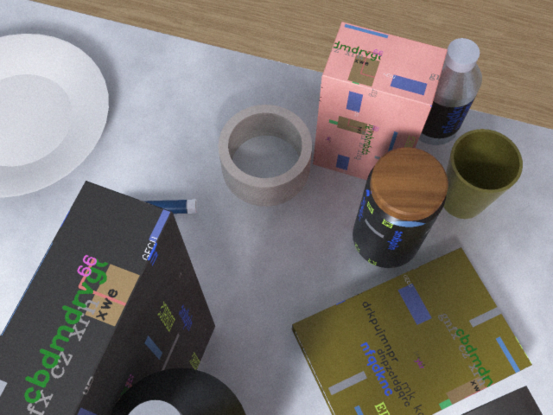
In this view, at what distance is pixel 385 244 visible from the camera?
61.2 cm

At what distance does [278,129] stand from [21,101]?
29.6 cm

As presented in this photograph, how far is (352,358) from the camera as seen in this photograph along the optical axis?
0.617 metres

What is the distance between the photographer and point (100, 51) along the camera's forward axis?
2.568ft

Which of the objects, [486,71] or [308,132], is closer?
[308,132]

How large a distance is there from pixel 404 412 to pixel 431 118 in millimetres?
295

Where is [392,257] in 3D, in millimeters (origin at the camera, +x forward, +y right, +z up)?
(638, 112, -48)

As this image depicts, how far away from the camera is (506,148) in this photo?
2.099ft

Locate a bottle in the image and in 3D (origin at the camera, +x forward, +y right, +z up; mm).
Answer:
[453, 92], at (644, 172, 111)

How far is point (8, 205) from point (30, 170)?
4.3cm

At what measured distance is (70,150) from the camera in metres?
0.718

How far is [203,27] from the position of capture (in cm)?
161.7

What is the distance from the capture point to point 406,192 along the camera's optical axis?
55.7 cm

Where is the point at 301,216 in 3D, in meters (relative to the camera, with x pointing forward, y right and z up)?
(0.699, 0.027, -0.010)

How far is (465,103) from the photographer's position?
0.658m

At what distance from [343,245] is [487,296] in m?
0.150

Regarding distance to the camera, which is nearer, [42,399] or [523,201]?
[42,399]

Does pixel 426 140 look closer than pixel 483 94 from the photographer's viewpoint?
Yes
